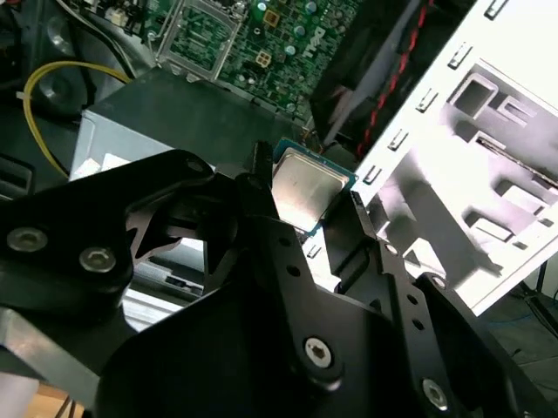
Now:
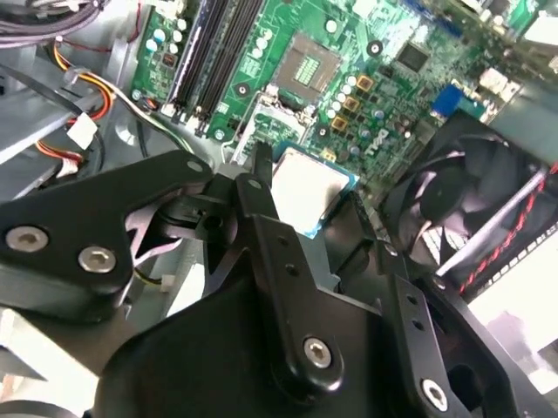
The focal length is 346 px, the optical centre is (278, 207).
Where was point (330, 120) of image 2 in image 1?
[262, 14]
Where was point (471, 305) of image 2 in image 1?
[374, 148]
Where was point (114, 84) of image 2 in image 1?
out of view
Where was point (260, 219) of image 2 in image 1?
on the gripper
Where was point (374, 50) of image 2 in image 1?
out of view
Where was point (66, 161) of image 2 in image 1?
out of view
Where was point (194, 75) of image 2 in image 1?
out of view
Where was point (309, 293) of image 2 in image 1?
on the gripper
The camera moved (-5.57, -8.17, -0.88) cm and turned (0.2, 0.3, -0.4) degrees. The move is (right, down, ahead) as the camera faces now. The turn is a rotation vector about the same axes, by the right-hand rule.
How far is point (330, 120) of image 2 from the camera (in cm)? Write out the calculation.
Same point in image 1: (262, 14)
Lens distortion: small
With the camera's turn undone = (262, 14) rotated by (-0.2, -0.3, 0.4) degrees = (262, 15)
Disparity in y = 15 - 120 = -105 px
Pixels from centre = 15 - 207 = -192 px
Depth = (focal length * move down - pixels from centre * move ahead) / disparity = (346 * (-8.17) - (-192) * (-0.88)) / (-105) = (-2826.82 - 168.96) / (-105) = -2995.78 / (-105) = 28.5 cm
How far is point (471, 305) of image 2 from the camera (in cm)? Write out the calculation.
Same point in image 1: (374, 148)
Lens distortion: small
With the camera's turn undone = (374, 148) rotated by (-0.2, -0.3, 0.4) degrees = (372, 150)
Disparity in y = 150 - 305 = -155 px
Pixels from centre = 150 - 207 = -57 px
Depth = (focal length * move down - pixels from centre * move ahead) / disparity = (346 * (-8.17) - (-57) * (-0.88)) / (-155) = (-2826.82 - 50.16) / (-155) = -2876.98 / (-155) = 18.6 cm
